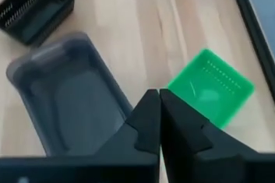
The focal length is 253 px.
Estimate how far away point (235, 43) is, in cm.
56.3
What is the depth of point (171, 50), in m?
0.551
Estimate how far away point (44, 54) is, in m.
0.416
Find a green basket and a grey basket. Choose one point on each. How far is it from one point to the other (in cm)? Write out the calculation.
Green basket: pixel (211, 86), depth ~ 49.8 cm
Grey basket: pixel (71, 96), depth ~ 48.6 cm
Offset in the image plane ~ 27.4 cm
Depth offset = 49.8 - 48.6 = 1.2 cm
Total distance = sqrt(offset in the image plane**2 + depth offset**2) = sqrt(27.4**2 + 1.2**2) = 27.4 cm
